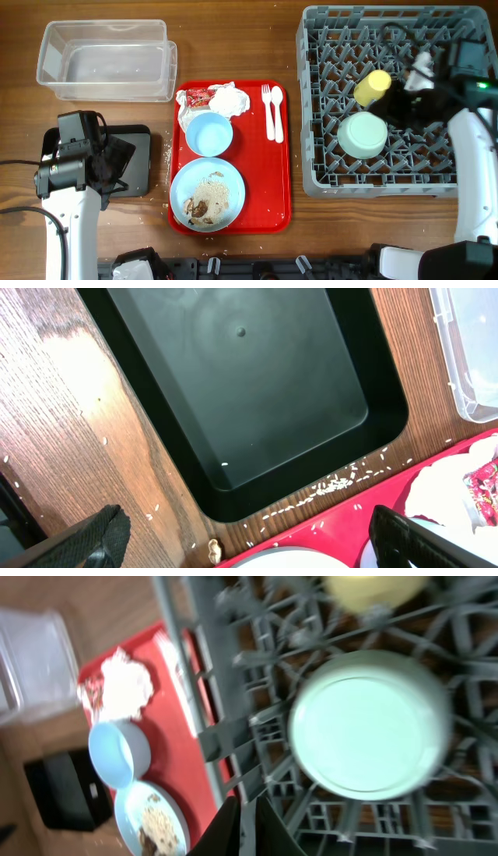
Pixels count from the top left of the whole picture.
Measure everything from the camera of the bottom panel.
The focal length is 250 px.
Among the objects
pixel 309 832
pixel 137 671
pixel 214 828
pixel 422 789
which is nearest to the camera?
pixel 214 828

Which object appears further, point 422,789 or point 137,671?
point 137,671

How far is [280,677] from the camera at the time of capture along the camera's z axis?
278 mm

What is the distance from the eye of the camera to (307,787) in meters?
0.286

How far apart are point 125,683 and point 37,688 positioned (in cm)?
18.9

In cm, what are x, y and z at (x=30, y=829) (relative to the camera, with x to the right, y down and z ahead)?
(-68.6, 36.2, 79.5)

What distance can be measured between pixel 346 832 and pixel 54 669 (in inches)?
22.37

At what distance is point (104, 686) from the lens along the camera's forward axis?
41.2cm

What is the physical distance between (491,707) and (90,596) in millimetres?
552

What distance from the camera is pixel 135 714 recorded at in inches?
16.23

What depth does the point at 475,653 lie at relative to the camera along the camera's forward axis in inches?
7.51

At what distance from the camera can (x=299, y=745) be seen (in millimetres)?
195

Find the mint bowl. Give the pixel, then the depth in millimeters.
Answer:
(366, 724), 168 millimeters

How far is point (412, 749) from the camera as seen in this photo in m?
0.157

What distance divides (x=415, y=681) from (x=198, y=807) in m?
0.347

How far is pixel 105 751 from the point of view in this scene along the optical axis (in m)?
0.452

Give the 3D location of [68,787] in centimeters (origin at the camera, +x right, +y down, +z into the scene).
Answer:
(-43.5, 17.6, 61.2)

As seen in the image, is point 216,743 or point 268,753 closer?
point 216,743
